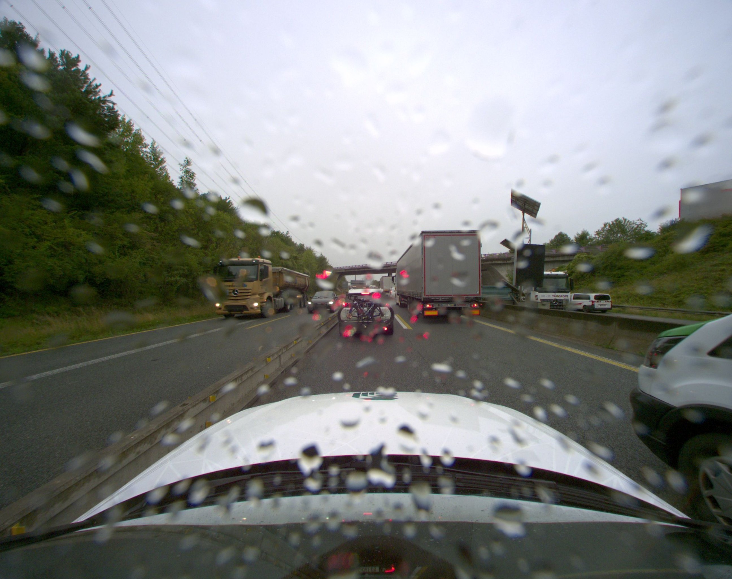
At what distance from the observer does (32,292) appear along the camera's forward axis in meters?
10.3

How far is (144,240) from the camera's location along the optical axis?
1711 centimetres

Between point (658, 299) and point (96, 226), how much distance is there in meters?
45.7

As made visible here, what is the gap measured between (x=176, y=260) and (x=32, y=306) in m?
7.62

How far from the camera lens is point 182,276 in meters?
19.3

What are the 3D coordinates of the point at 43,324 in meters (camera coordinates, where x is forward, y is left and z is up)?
(10.10, 12.08, -1.33)

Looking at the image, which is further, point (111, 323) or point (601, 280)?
point (601, 280)

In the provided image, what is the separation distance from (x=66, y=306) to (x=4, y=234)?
314 centimetres

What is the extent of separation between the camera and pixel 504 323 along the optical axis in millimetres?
11542

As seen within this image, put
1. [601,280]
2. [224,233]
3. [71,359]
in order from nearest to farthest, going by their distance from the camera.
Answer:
[71,359] < [224,233] < [601,280]

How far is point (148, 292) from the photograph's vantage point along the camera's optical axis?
52.4 feet

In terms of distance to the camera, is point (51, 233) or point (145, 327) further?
point (51, 233)

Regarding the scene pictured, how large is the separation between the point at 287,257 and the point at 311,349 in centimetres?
4312

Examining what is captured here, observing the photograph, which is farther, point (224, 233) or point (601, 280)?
point (601, 280)

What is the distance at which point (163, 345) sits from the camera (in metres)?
7.73

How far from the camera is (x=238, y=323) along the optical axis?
41.7 feet

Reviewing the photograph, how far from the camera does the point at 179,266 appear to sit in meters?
18.1

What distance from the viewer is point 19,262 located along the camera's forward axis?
9959 mm

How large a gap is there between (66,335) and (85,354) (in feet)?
10.7

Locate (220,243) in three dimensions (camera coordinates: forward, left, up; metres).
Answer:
(28.84, 15.88, 4.61)

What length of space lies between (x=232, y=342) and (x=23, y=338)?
5.77 m

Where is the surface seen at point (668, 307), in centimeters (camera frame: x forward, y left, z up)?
(2241, -2437, -160)

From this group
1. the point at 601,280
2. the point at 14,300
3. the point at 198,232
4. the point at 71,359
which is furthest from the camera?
the point at 601,280
